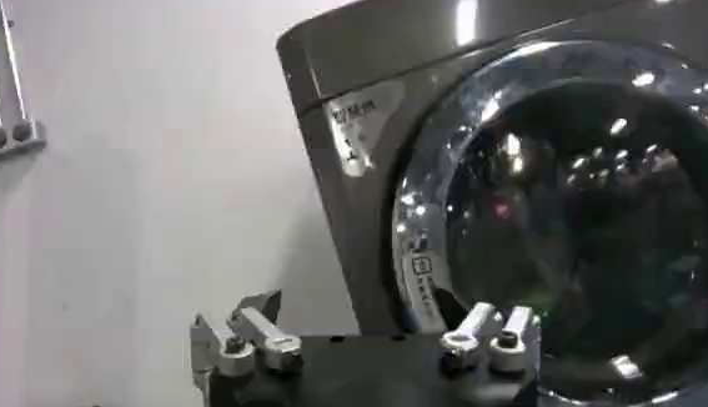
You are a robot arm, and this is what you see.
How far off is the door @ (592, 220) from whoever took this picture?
60.2cm
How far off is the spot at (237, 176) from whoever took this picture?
141.7cm
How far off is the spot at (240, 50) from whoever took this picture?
147.3cm
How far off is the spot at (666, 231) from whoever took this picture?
59.1cm
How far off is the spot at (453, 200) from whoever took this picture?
58.0cm
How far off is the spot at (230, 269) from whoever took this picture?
138.1cm
